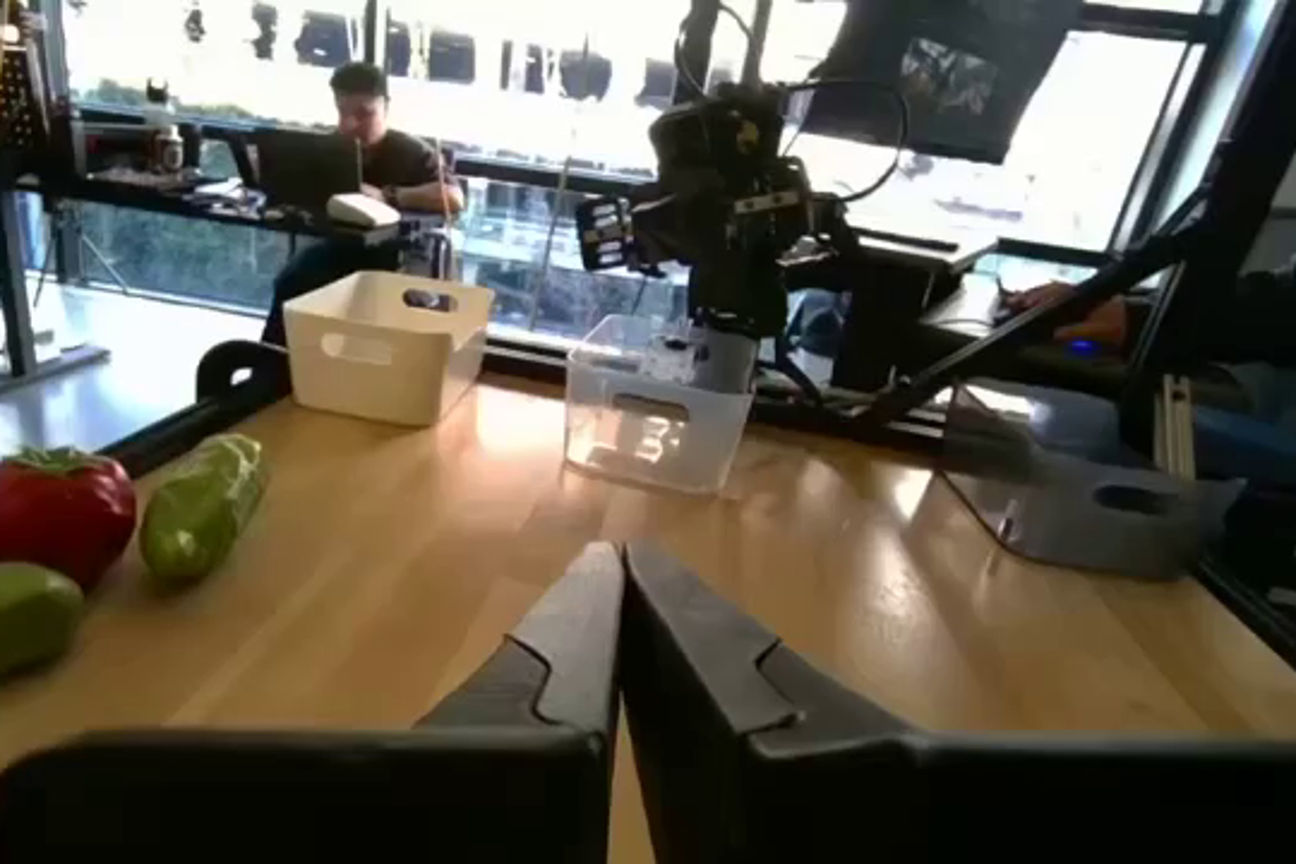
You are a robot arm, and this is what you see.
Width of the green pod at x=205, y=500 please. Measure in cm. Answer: about 4.4 centimeters
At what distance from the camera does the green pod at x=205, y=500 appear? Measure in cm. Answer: about 39.7 centimeters
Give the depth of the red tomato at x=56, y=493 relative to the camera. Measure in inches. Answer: about 14.0 inches
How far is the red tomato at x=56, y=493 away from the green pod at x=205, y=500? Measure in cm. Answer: about 6.6 centimeters
